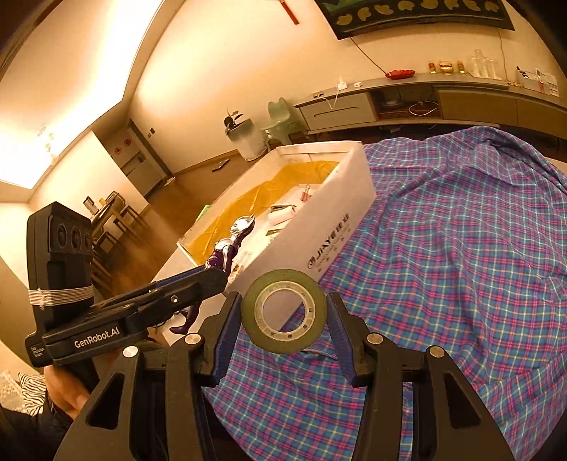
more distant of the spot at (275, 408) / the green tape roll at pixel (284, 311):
The green tape roll at pixel (284, 311)
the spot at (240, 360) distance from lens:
0.26 m
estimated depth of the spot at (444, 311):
0.20 m
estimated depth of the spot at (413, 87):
0.96 m
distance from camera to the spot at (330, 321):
0.11 m
